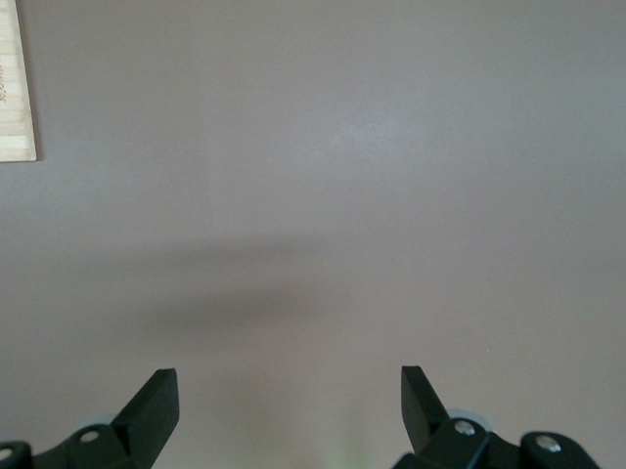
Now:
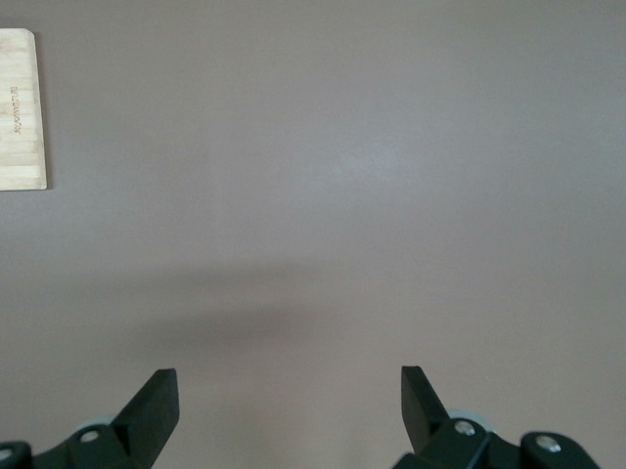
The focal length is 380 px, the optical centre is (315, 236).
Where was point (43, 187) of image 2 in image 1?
[33, 158]
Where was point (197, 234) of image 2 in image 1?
[192, 207]
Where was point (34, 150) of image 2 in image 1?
[21, 120]
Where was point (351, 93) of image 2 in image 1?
[352, 57]
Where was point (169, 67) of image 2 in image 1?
[160, 31]
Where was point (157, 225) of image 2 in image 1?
[152, 197]
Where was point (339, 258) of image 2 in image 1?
[339, 231]
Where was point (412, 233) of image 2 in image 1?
[414, 205]
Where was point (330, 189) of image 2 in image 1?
[329, 159]
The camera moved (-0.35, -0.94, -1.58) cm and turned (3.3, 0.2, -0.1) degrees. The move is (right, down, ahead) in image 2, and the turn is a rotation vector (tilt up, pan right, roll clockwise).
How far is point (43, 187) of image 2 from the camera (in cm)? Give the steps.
Match in image 1: (33, 158)
Lens distortion: small
Without the rotation = (33, 158) rotated by (-3.3, -0.2, 0.1) degrees = (34, 180)
Parallax in x = 34 - 43 = -9 px, too small to triangulate
Depth ≈ 59.2 cm
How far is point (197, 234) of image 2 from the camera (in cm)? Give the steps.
Match in image 1: (192, 207)
Lens distortion: small
Without the rotation = (192, 207) rotated by (-3.3, -0.2, 0.1) degrees = (191, 229)
Parallax in x = 191 - 197 = -6 px, too small to triangulate
Depth ≈ 60.9 cm
